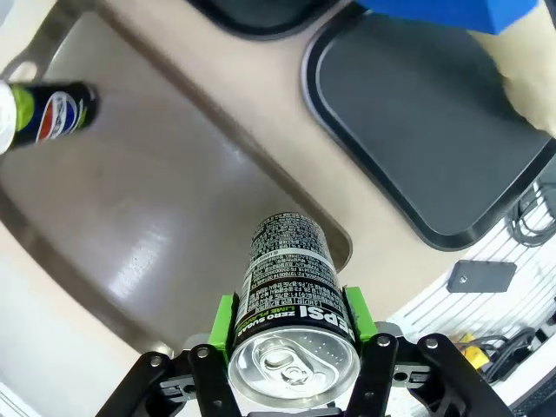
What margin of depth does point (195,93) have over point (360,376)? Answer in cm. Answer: 17.3 cm
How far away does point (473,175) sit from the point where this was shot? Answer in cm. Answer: 27.7 cm
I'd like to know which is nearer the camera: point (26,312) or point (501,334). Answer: point (26,312)
